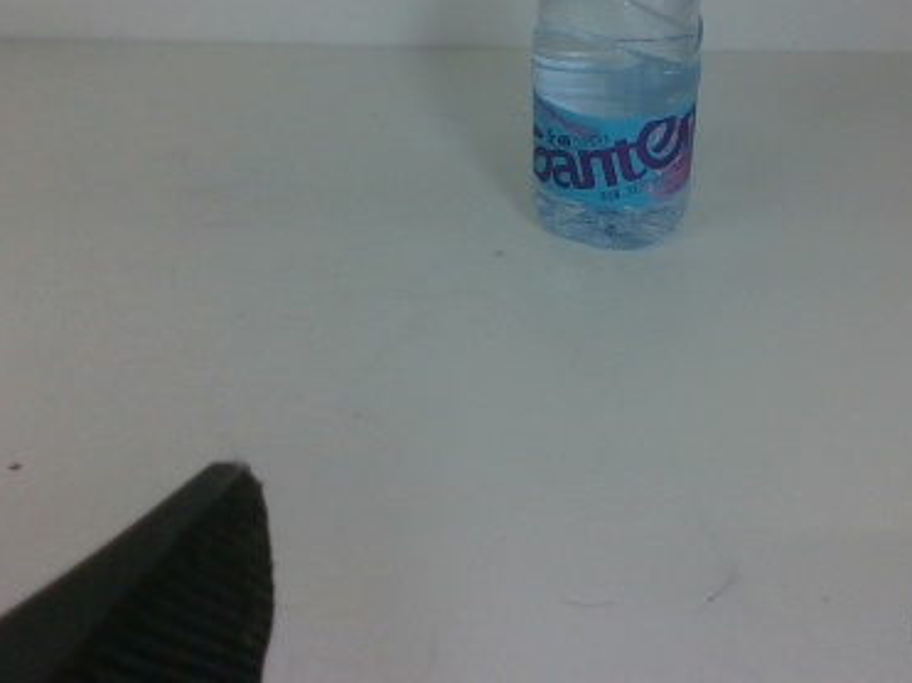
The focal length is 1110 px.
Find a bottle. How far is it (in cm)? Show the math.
Pixel: (620, 30)
Endpoints: (539, 23), (699, 23)
Apparent size = 699 - 539 = 160 px
True size: about 6.0 cm
Depth = focal length * true size / apparent size = 1110 * 6.0 / 160 = 41.6 cm
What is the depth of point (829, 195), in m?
0.50
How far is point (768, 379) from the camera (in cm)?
38.6
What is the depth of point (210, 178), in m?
0.51
